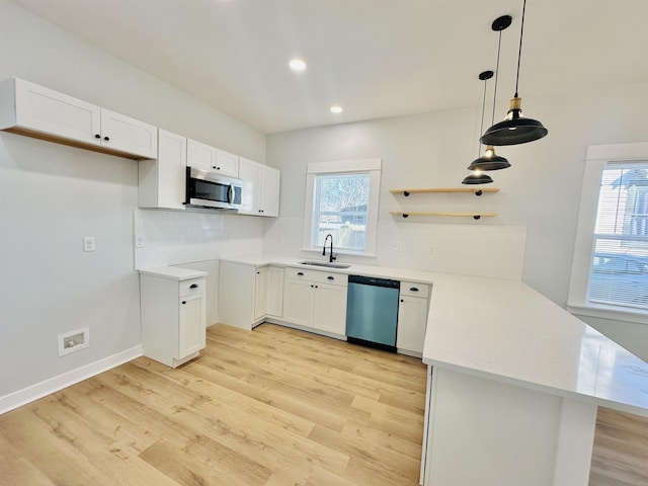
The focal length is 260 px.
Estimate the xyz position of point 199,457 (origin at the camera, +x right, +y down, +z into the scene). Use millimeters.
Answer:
(-745, 1286, 1539)

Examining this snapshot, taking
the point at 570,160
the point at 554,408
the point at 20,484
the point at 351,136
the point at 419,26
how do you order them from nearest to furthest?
the point at 554,408 < the point at 20,484 < the point at 419,26 < the point at 570,160 < the point at 351,136

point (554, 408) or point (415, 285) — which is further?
point (415, 285)

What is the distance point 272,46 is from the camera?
2.10m

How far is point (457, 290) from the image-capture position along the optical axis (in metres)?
2.31

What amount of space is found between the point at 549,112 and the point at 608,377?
2.86 metres

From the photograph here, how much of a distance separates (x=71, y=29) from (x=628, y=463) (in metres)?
4.97

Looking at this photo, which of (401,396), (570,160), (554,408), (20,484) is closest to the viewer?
(554,408)

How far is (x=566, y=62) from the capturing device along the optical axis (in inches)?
85.4

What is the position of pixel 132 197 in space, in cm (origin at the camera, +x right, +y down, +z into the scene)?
(-187, -44, 250)

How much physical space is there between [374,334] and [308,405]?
1224 mm

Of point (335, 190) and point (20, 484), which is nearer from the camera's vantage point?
point (20, 484)

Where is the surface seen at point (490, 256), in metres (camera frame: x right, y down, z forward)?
(1.91, 0.16, 2.95)

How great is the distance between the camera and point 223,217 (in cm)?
354

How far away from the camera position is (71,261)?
2.12 meters

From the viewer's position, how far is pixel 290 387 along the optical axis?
224 cm

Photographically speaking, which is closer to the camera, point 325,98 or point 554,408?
point 554,408

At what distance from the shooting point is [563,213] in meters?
2.68

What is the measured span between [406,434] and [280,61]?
314 centimetres

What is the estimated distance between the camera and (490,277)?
9.71 feet

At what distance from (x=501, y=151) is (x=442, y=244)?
1227mm

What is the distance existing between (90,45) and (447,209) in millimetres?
3812

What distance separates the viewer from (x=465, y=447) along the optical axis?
1.15m
